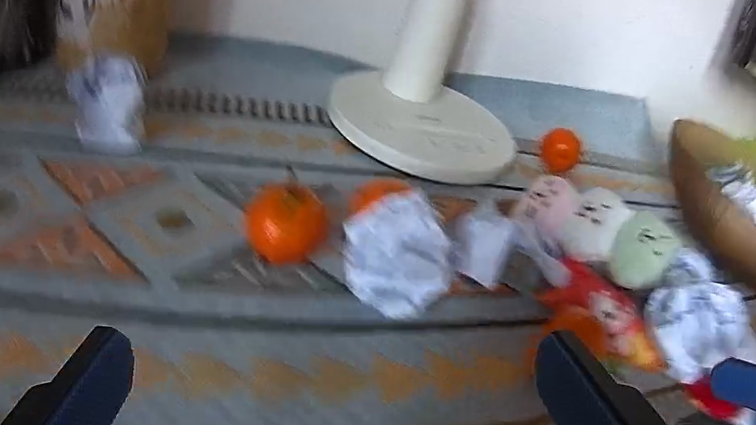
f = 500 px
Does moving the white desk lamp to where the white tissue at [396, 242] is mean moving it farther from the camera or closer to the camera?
Closer.

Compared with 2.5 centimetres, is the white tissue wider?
Yep.

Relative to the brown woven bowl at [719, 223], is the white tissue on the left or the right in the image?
Left.

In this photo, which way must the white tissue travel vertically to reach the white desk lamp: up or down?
Up.

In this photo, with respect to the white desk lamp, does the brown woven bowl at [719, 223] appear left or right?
Right.

